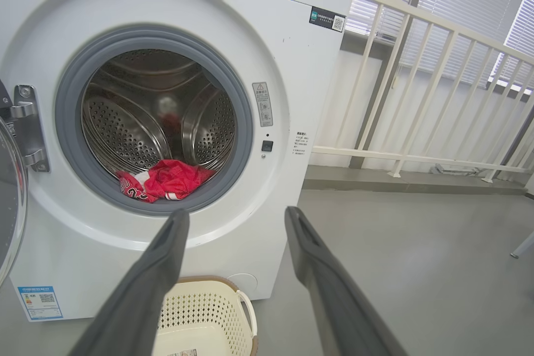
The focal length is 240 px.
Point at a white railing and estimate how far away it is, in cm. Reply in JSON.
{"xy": [491, 137], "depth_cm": 199.8}
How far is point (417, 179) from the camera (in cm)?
184.1
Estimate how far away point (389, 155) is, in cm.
175.5
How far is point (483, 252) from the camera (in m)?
1.17
